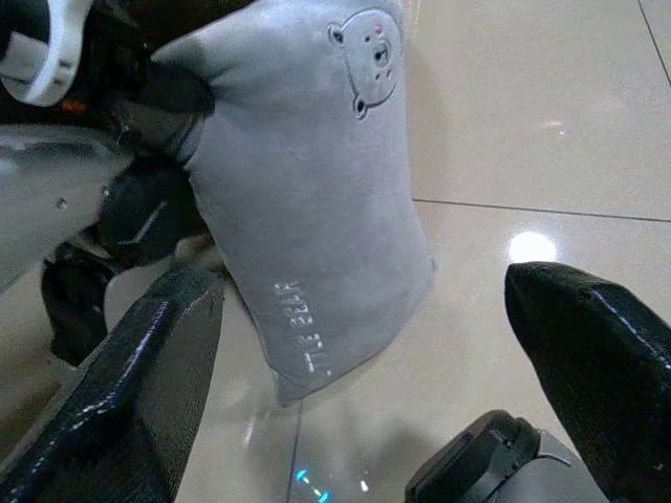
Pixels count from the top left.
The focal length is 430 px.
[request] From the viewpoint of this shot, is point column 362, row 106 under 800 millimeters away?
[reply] Yep
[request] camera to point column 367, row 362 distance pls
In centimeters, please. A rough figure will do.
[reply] 48 centimeters
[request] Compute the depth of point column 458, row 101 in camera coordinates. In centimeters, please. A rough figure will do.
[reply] 64 centimeters
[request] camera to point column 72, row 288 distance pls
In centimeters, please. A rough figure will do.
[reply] 34 centimeters
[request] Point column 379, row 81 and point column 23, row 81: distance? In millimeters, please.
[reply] 229 millimeters
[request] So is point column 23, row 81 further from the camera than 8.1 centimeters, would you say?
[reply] Yep
